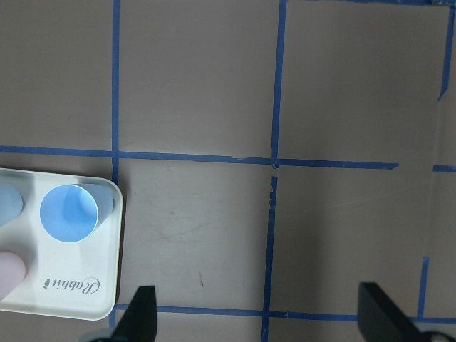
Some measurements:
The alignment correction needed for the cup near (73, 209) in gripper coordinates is 24.4 cm left and 3.4 cm down.
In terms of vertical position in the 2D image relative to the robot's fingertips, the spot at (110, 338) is further down.
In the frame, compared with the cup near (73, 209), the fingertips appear lower.
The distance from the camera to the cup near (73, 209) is 48.4 cm.
